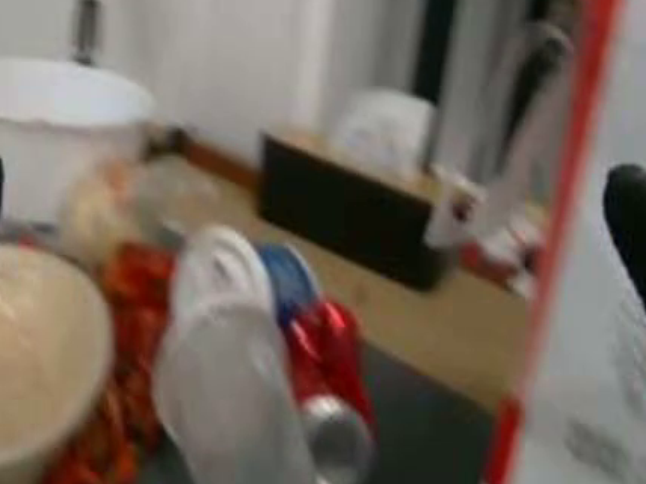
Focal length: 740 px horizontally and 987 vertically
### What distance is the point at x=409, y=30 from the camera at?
That's 110.7 cm.

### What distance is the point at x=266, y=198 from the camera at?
That's 87.3 cm.

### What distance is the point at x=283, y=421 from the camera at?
That's 42.3 cm.

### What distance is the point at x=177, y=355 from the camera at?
That's 44.9 cm.

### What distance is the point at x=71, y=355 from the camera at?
That's 45.3 cm.

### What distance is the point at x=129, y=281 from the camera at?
That's 61.3 cm.

